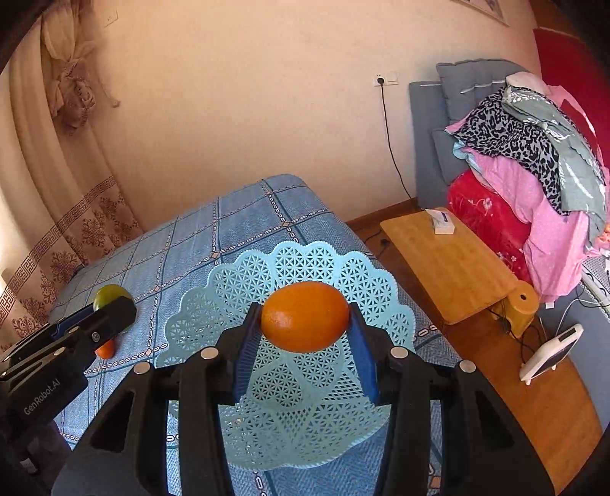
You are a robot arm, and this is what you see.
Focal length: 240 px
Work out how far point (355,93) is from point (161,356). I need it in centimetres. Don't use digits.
One hundred thirty-two centimetres
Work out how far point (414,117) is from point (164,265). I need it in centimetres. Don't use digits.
One hundred forty-five centimetres
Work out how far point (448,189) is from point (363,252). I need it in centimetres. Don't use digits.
One hundred twenty centimetres
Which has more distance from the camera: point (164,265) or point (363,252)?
Point (164,265)
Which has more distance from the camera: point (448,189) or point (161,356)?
Point (448,189)
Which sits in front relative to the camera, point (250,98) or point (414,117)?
Point (250,98)
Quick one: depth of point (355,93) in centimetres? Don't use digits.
One hundred two centimetres
